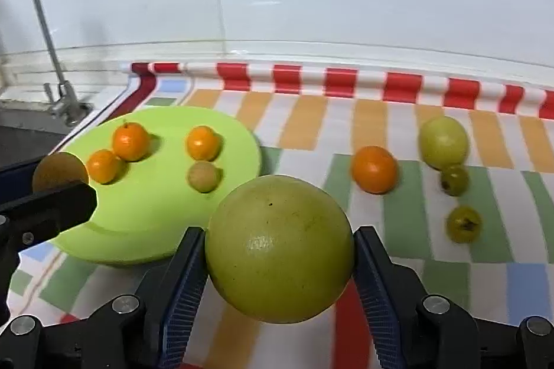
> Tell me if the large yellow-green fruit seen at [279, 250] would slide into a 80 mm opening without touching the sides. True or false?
True.
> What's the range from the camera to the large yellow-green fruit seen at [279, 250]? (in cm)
9.6
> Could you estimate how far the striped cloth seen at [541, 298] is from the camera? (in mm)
198
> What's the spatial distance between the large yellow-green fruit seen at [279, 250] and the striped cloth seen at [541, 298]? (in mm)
236
